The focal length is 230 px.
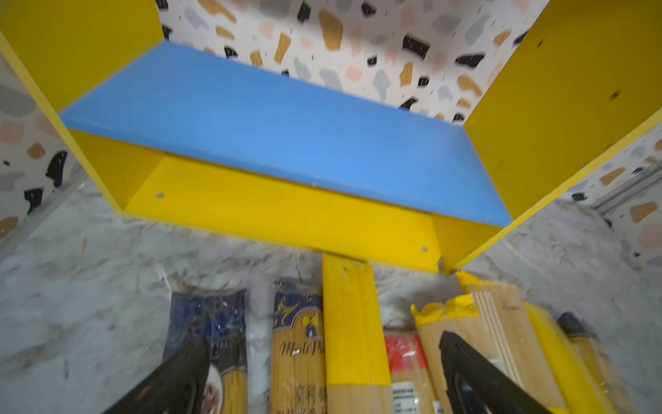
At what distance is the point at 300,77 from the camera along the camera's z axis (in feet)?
1.591

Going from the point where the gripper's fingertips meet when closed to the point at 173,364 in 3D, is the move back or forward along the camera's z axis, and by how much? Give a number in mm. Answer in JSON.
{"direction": "back", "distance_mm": 20}

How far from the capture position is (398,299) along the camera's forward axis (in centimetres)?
34.3

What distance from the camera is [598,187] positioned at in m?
0.622

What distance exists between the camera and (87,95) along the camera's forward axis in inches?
9.38

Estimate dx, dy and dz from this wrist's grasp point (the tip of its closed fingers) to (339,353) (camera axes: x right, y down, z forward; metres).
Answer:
(0.014, 0.083, 0.150)

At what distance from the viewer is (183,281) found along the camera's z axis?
0.967 feet

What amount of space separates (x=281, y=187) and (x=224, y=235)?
0.386 ft

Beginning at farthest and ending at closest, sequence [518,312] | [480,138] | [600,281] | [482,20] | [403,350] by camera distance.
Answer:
[600,281] > [482,20] > [480,138] > [518,312] > [403,350]

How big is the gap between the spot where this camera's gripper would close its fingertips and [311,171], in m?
0.185

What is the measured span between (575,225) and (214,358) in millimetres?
800

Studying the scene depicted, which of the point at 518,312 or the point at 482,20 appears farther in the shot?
the point at 482,20

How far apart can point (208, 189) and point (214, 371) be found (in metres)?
0.242

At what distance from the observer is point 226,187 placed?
1.234 ft

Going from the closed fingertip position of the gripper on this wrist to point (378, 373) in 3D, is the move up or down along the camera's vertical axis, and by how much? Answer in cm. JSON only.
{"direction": "down", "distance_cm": 10.6}

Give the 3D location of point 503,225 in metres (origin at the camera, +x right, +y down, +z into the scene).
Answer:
(0.214, 0.010, 0.280)

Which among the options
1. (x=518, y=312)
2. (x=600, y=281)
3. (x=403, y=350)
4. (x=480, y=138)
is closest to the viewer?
(x=403, y=350)

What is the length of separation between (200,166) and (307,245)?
0.219 m

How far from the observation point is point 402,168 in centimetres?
28.8

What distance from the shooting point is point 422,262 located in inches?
14.92

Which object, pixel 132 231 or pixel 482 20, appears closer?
pixel 132 231

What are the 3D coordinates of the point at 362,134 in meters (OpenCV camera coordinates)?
(0.049, -0.104, 0.313)

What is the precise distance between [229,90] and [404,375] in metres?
0.390

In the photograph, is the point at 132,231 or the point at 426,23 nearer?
the point at 132,231

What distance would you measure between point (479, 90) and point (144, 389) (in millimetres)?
623

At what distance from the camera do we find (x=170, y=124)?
0.243m

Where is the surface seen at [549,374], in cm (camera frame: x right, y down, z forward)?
(26.3, 17.2, 27.2)
